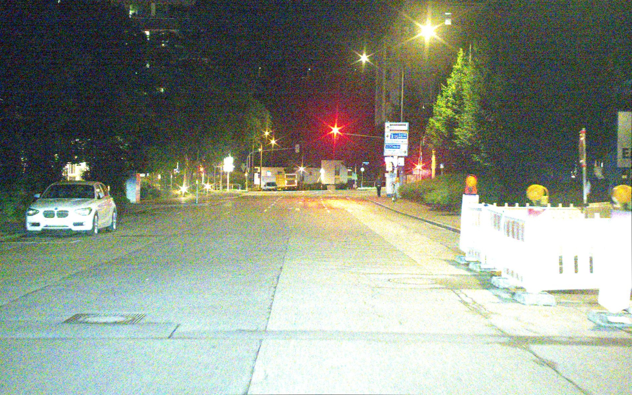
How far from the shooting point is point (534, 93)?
36.5 m

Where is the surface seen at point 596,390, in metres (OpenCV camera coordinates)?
(2.16, 1.49, 8.63)

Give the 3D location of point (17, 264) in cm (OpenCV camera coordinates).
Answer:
(-505, 120, 1920)

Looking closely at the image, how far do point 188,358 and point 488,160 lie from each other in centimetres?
3377

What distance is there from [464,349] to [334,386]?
7.93 feet

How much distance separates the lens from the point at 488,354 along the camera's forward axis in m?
10.3

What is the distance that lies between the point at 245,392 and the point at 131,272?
1013 cm

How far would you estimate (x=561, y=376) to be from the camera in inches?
359

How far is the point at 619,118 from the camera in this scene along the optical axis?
1375 inches

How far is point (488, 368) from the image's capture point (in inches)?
372

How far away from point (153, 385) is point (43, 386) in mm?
805

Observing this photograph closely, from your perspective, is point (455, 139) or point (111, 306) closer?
point (111, 306)

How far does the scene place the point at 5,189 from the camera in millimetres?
35368

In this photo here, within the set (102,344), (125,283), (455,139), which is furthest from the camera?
(455,139)

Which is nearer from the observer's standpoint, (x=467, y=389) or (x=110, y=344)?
(x=467, y=389)

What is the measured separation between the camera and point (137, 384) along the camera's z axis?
335 inches

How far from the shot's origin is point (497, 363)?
9696mm

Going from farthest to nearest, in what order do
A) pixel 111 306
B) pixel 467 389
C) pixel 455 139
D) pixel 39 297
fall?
pixel 455 139 > pixel 39 297 > pixel 111 306 > pixel 467 389

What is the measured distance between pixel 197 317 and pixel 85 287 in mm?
3661

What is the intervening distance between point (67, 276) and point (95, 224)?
11329mm

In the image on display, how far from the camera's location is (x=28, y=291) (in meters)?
15.0

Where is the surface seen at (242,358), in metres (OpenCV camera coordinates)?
(-0.62, 1.41, 9.71)

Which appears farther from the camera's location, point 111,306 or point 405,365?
point 111,306
